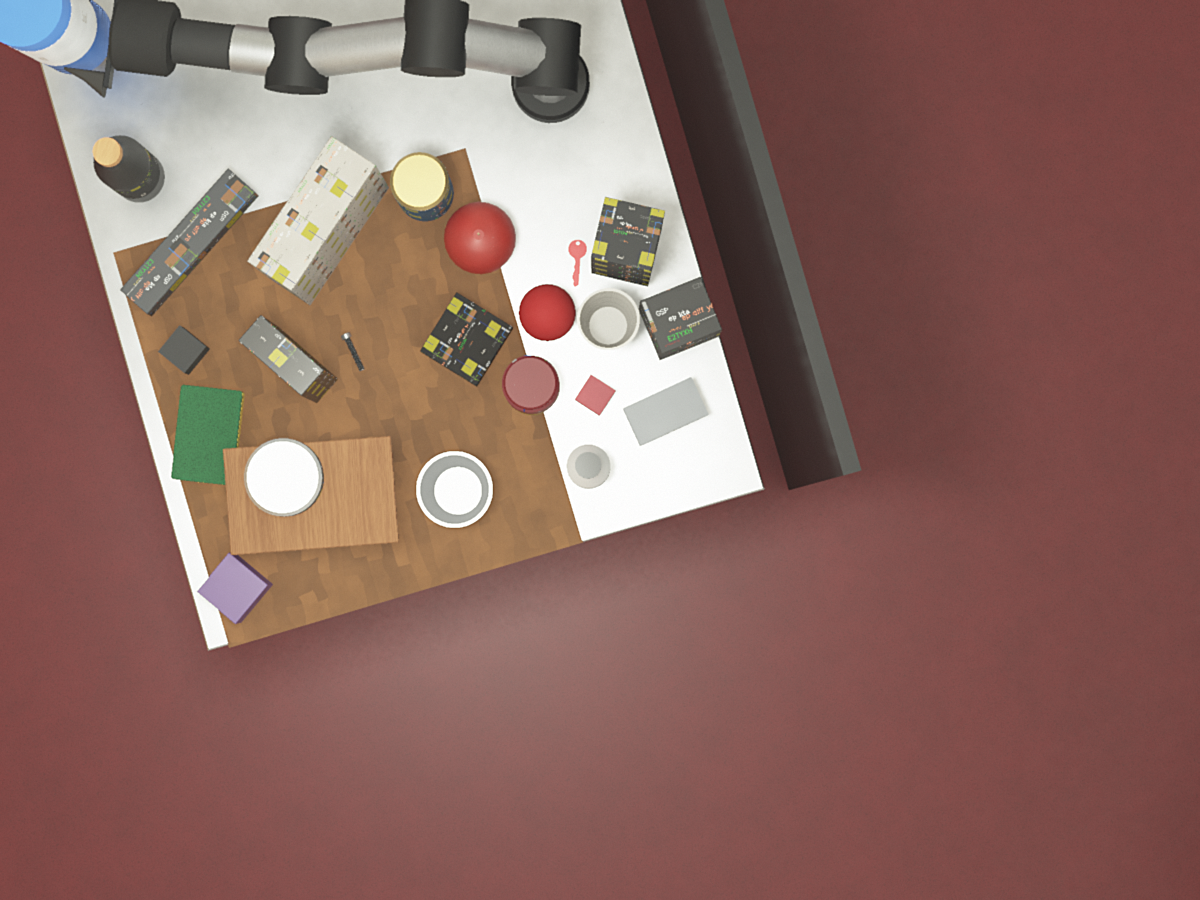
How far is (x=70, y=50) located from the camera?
324.1cm

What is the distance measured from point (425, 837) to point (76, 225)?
0.98 meters

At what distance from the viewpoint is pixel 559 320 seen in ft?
11.27

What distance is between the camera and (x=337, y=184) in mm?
3288

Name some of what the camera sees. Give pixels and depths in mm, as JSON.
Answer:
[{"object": "can", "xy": [422, 186], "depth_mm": 3378}]

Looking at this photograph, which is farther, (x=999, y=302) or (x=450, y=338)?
(x=999, y=302)

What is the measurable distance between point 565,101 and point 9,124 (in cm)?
107.2

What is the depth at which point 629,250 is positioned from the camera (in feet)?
10.83

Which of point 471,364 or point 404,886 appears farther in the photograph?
point 404,886

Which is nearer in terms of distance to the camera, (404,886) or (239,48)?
(239,48)

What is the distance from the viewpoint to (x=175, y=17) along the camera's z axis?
3.28 meters

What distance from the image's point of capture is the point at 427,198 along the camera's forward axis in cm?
337.7

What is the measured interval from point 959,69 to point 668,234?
0.86 metres

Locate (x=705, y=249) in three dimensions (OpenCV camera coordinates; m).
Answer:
(0.147, -0.279, 4.194)

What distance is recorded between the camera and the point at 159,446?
349.2 centimetres

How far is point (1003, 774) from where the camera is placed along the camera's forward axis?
4.17 m

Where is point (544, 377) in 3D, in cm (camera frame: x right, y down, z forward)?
(-6.3, -8.2, 339.8)

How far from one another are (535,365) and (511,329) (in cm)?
9.4
